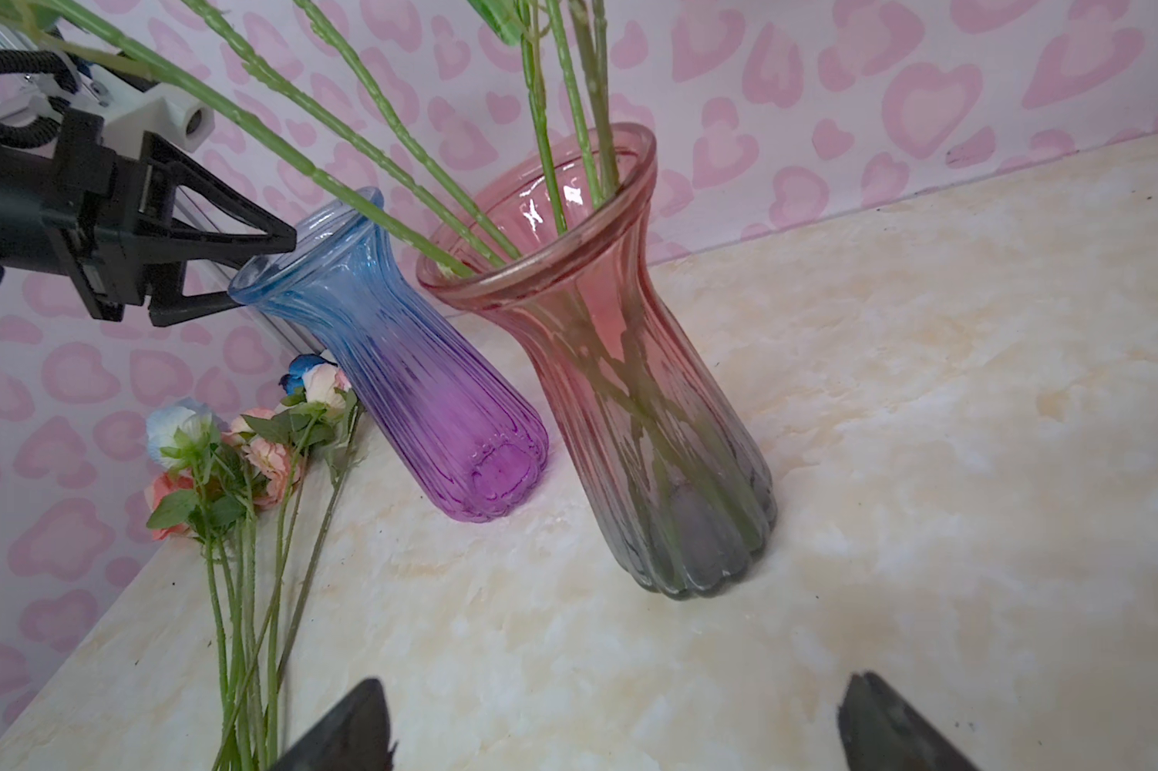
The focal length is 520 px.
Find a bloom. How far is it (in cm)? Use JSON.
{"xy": [179, 425], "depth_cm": 58.4}
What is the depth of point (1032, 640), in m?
0.22
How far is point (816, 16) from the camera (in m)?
0.42
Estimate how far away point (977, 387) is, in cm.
31.4
